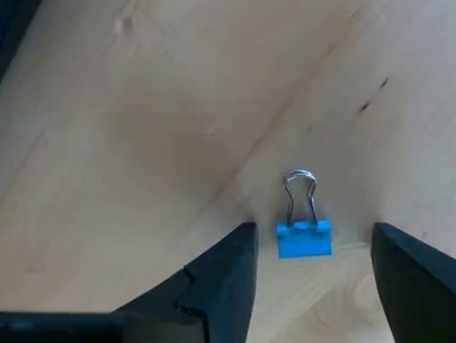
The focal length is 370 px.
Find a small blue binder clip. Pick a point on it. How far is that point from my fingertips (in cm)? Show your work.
Where the fingertips would meet: at (304, 239), depth ≈ 11.0 cm
Small blue binder clip: at (304, 235), depth ≈ 10.5 cm
Ahead = object depth − fingertip depth = 10.5 − 11.0 = -0.5 cm
Right of the fingertips ≈ -0.1 cm
Down from the fingertips ≈ -0.2 cm
Total distance = √(ahead² + right² + down²) = √((-0.5)² + (-0.1)² + (-0.2)²) = 0.5 cm
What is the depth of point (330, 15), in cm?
8.4
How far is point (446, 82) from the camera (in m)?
0.090
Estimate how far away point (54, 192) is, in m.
0.101
